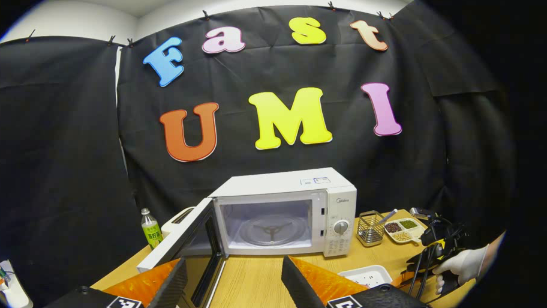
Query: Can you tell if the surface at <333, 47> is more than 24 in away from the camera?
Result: yes
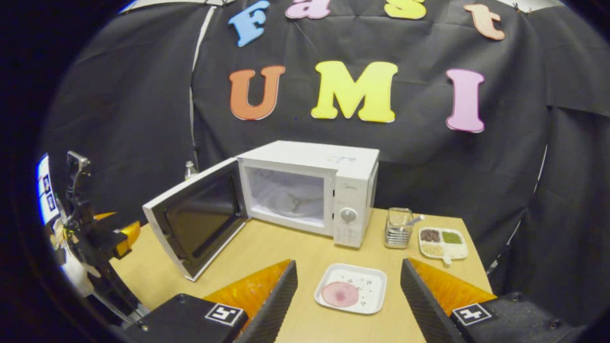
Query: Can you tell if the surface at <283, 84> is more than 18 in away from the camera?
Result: yes
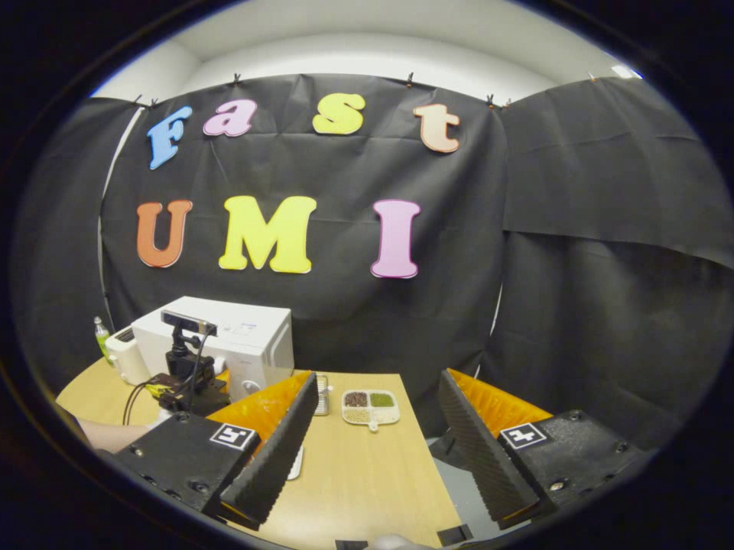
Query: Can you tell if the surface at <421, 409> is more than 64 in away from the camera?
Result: no
